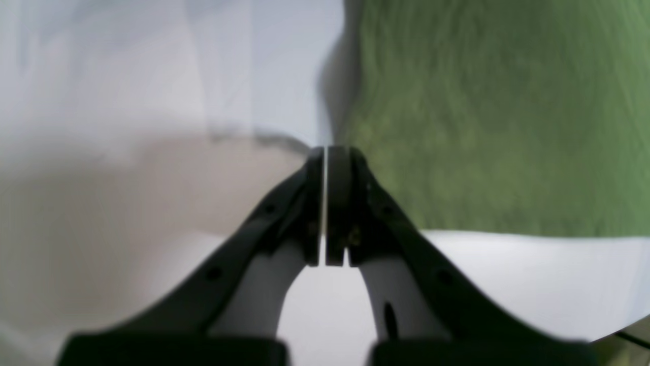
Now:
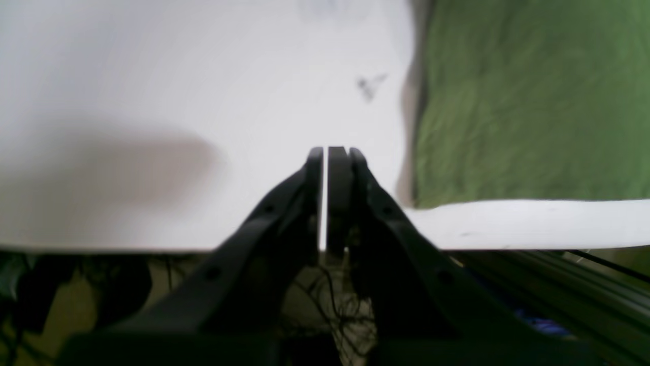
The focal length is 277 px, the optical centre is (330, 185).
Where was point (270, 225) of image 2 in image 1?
on the gripper
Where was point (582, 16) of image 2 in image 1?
[570, 135]
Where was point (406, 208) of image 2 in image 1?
hidden
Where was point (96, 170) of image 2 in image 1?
out of view
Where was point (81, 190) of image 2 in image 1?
out of view
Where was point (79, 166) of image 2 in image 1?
out of view
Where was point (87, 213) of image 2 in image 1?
out of view
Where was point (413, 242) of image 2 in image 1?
on the gripper
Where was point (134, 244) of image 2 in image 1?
out of view
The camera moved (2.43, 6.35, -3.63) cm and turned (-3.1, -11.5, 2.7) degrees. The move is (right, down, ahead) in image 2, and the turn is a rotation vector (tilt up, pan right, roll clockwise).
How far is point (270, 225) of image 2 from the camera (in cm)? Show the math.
In image 1: it moves with the camera, so can't triangulate
Depth ≈ 7.8 cm
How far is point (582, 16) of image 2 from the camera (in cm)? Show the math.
In image 1: (570, 135)
Lens distortion: small
Corrected for the turn = (570, 135) rotated by (3.1, 11.5, -2.7) degrees = (691, 90)
Disparity in x = 691 − 582 = 109 px
Pixels from centre = 691 − 330 = 361 px
Depth = (focal length × move right − pixels from centre × move ahead) ÷ disparity = (277 × 2.43 − 361 × (-3.63)) ÷ 109 = (673.11 − (-1310.43)) ÷ 109 = 1983.54 ÷ 109 = 18.2 cm
